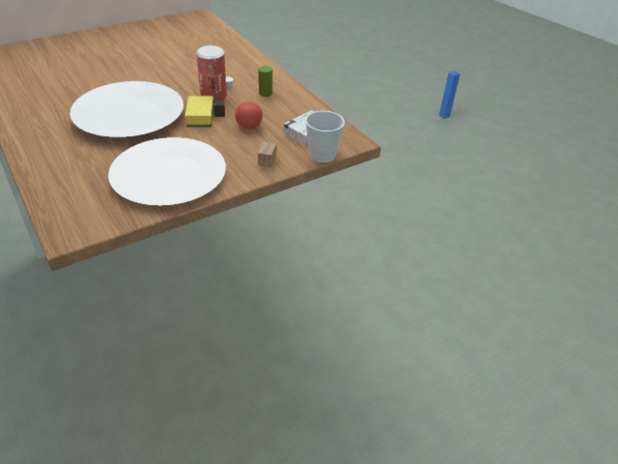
### Depth estimate for the sponge near (x=199, y=111), please. Round it.
130 cm

### whether the surface at (x=150, y=200) is farther from the viewer than the plate near (x=126, y=108)
no

### Measure the can near (x=211, y=72) to the sponge near (x=199, y=111), straight line. Round it.
11 cm

### Need depth of the can near (x=211, y=72) from the camera. Round it.
134 cm

### Looking at this photo, is the surface at (x=155, y=403) or the cylinder near (x=265, y=80) farther from where the picture was taken?
the surface at (x=155, y=403)

### Tell me the distance from the camera to the surface at (x=156, y=181). Round it.
115 cm

### What distance is the surface at (x=169, y=141) from the camera at? Round it.
124 cm

### Tell me if the surface at (x=128, y=107) is beyond 100 cm from the camera.
yes

